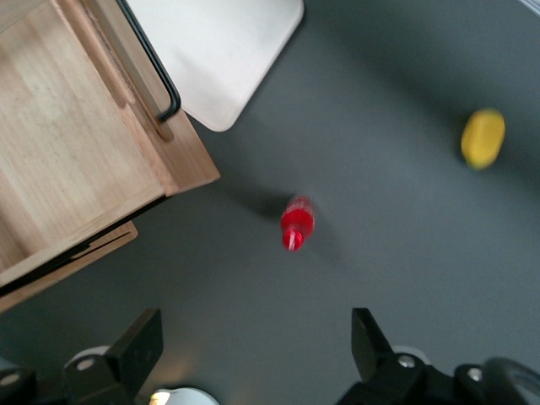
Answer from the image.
Find the depth of point <95, 327>.
Answer: 0.741 m.
Measured from the camera, is the red bottle farther than point <187, 278>?
Answer: No.
